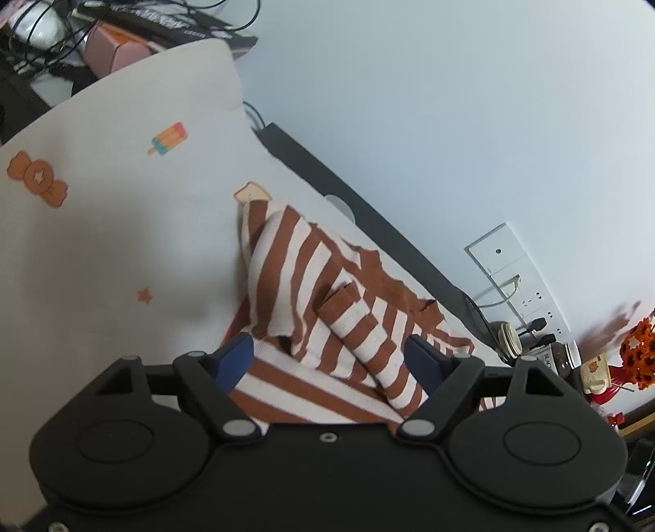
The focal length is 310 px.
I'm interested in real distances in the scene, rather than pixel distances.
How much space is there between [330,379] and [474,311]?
0.443m

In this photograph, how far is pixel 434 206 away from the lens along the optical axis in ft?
1.597

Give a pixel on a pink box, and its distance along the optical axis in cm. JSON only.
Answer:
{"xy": [115, 49], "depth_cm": 20.1}

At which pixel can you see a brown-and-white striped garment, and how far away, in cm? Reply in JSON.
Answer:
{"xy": [328, 287], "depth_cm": 29.8}

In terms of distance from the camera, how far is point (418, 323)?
39.9 cm

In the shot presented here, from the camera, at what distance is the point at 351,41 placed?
1.131 ft

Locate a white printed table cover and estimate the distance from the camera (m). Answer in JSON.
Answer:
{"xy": [102, 229], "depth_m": 0.185}

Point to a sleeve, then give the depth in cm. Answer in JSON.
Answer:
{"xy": [369, 332], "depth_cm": 29.9}

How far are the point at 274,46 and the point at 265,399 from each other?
17.86 inches

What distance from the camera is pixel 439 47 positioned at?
1.063 feet

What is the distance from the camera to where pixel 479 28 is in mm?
289

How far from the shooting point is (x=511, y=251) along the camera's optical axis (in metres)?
0.505

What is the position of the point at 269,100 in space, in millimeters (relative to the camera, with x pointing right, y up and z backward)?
(-92, 257, -418)

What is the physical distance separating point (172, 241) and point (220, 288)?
5.5cm

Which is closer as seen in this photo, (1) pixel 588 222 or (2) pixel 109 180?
(2) pixel 109 180

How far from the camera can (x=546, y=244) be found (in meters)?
0.478

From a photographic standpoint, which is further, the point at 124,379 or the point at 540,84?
the point at 540,84

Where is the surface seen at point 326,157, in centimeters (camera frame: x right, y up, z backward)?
(-0.4, 17.2, -46.4)

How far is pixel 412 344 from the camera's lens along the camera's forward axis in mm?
130

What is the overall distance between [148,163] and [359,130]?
31.0cm

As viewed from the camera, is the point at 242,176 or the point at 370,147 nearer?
the point at 242,176
